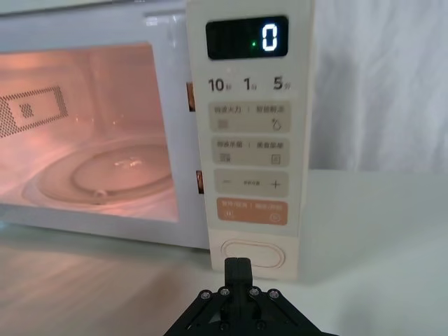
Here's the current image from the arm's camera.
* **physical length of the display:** 52 mm
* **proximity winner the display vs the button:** the display
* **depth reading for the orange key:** 228 mm
